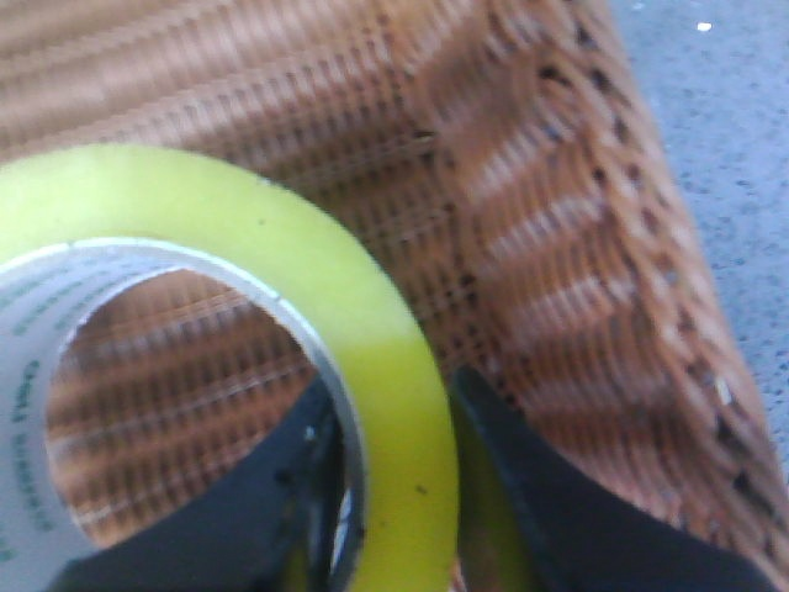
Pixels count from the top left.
How far forward, along the gripper's axis, is the brown basket @ x=475, y=135 from the tips of the jaws? Around 2.8 inches to go.
Give me the side offset to the brown basket @ x=475, y=135, measured from the fingertips. Something like 0.9 inches to the right.
Do you know how far the fingertips are from the tape @ x=102, y=218? The tape @ x=102, y=218 is 2.5 inches away.
Vertically, in the tool's frame, how far is it from the tool tip's line to the brown basket @ x=475, y=135? A correction of 1.9 inches up.
